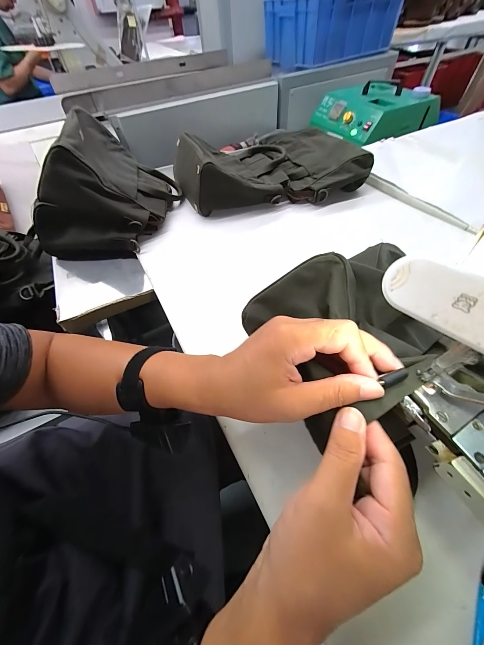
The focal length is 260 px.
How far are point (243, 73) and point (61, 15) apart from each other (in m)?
1.031

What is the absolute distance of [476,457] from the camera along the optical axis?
0.162 m

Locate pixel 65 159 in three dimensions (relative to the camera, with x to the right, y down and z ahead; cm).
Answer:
(-29.2, -27.0, 42.8)

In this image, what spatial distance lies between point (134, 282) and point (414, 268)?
1.567ft

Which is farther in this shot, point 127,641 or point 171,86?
point 171,86

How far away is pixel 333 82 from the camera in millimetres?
1114

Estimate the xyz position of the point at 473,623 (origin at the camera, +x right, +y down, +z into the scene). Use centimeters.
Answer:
(18.6, 24.2, 20.8)

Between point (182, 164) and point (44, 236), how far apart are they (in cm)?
32.1

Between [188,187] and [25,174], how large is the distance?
25.16 inches

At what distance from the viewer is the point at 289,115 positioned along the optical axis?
3.804 ft

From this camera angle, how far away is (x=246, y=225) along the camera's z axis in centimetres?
56.9

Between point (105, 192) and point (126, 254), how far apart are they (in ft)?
0.372

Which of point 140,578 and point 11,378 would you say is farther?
point 140,578

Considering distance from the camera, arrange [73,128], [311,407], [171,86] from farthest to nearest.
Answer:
[171,86], [73,128], [311,407]

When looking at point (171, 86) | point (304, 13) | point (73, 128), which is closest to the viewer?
point (73, 128)

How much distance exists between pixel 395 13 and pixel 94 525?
6.690 ft

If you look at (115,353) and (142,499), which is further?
(142,499)

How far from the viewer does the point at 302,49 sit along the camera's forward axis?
1.211 meters

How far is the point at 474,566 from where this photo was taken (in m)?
0.227

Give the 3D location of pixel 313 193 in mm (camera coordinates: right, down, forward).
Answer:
(157, -286, 571)

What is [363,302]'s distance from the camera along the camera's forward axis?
0.856ft

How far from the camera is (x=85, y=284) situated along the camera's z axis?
589 mm

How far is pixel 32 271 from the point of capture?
1.887 ft
